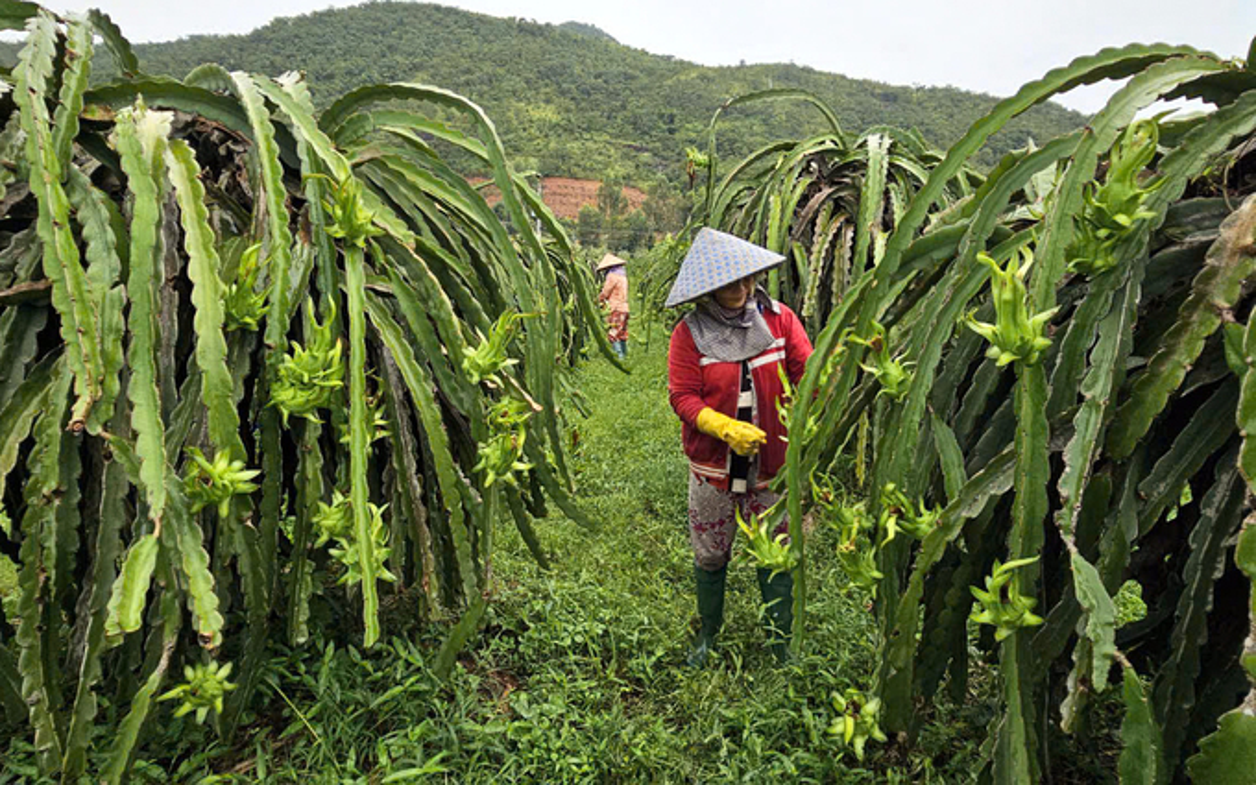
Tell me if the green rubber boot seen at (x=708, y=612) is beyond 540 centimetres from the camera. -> no
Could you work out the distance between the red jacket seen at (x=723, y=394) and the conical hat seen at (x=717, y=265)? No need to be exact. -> approx 48 centimetres
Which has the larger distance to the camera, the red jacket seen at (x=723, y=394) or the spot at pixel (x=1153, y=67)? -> The red jacket seen at (x=723, y=394) is the more distant one.
